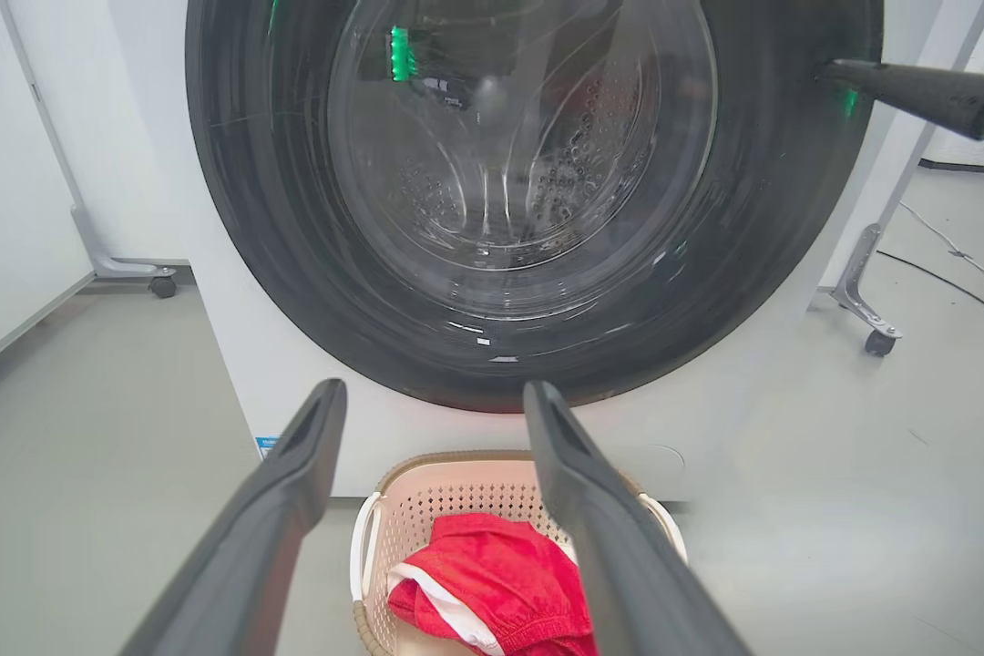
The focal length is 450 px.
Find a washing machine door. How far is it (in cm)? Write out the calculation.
Position in the image: (270, 229)
Edge pixels: (216, 206), (833, 206)
Apparent size = 833 - 216 = 617 px
Actual size ≈ 45.9 cm
Depth = focal length * actual size / apparent size = 450 * 45.9 / 617 = 33.5 cm
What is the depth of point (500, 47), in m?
0.334
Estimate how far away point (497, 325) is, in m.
0.418
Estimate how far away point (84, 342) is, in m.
0.942
